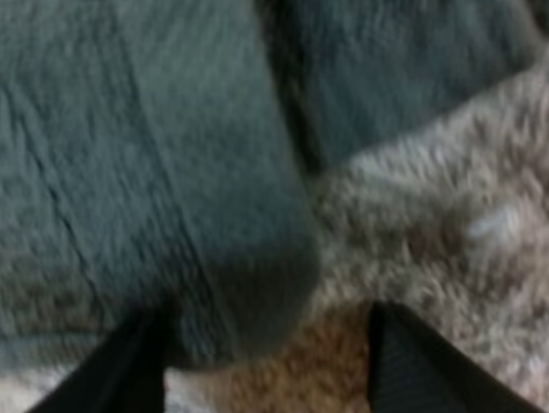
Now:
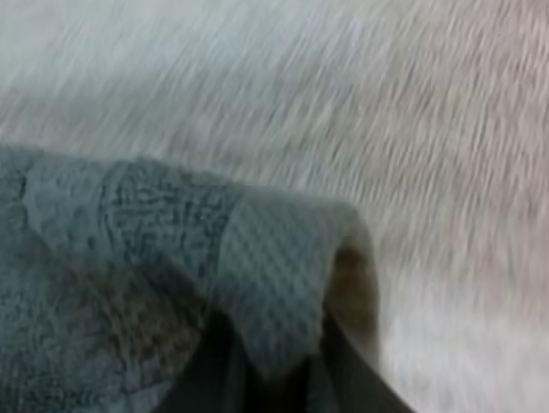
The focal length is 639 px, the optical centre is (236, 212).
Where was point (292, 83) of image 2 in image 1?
out of view
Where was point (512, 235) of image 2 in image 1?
out of view
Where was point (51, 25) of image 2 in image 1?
out of view
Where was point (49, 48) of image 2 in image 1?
out of view
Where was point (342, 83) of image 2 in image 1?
out of view
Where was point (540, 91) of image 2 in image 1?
out of view
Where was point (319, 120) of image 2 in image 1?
out of view
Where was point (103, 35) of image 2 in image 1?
out of view
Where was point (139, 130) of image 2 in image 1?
out of view
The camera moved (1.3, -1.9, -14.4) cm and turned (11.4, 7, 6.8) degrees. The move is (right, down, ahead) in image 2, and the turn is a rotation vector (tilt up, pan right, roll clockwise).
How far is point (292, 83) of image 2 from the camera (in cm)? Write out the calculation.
Match in image 1: out of view, so can't triangulate
Estimated depth ~ 23.3 cm
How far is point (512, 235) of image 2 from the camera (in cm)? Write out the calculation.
Match in image 1: out of view, so can't triangulate
Estimated depth ~ 22.7 cm
